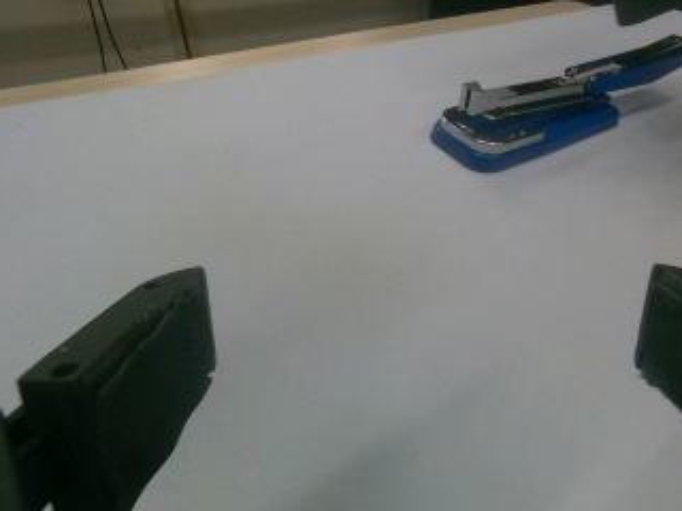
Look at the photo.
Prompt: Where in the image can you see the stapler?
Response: (523, 118)

